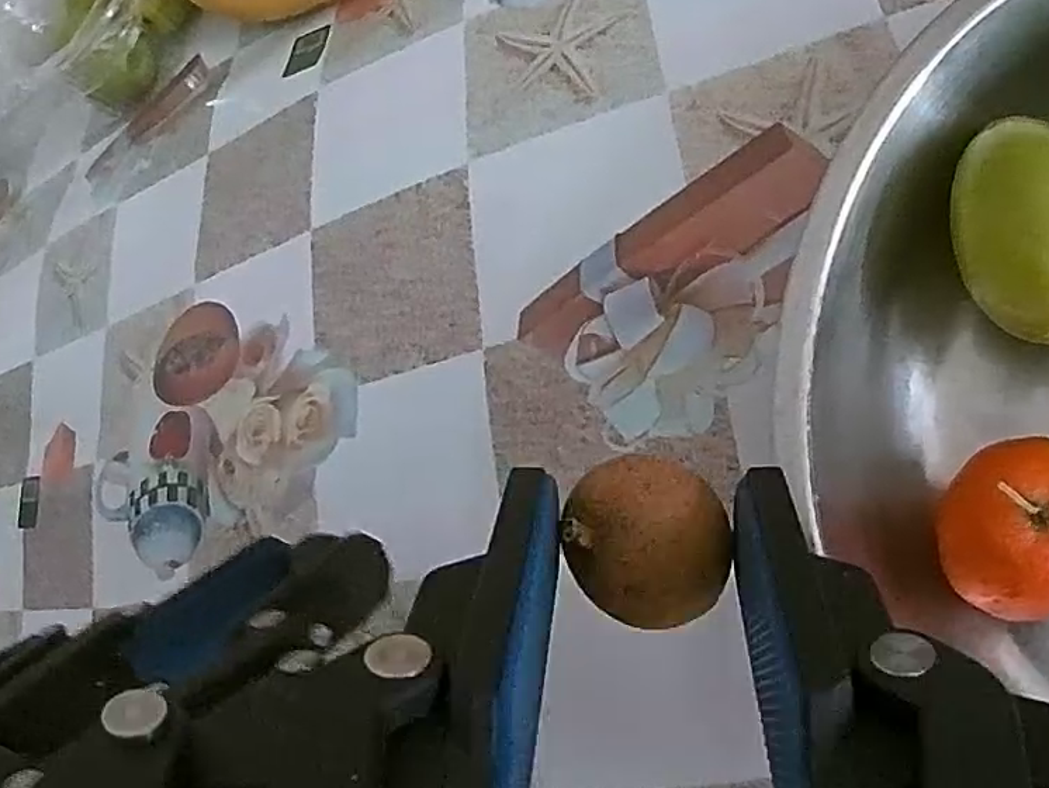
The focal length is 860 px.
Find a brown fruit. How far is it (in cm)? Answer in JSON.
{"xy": [646, 541], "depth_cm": 11.6}
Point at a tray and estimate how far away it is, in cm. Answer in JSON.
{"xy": [821, 291], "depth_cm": 17.4}
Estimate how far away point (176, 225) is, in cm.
32.7
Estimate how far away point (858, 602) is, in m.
0.092
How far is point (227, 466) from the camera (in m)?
0.268
